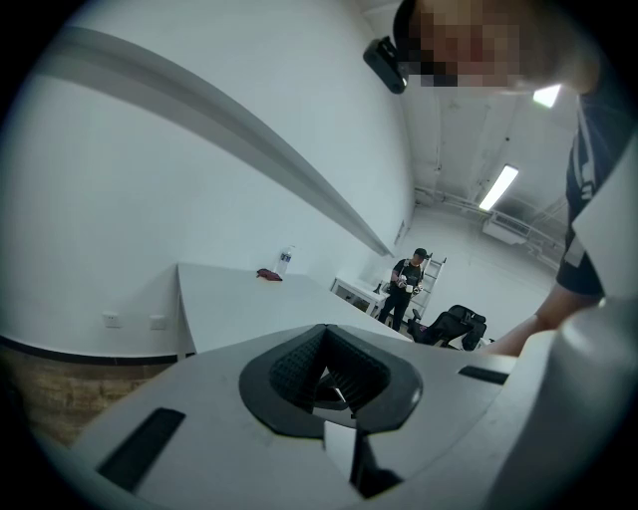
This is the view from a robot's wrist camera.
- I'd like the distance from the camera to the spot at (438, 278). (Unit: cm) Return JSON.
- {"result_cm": 254.6}
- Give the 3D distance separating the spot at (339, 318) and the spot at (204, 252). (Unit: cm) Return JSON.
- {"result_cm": 71.6}
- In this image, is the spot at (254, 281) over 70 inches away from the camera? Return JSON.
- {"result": false}
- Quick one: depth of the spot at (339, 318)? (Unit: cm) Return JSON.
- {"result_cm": 73.1}
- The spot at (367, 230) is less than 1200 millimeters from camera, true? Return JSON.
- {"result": false}
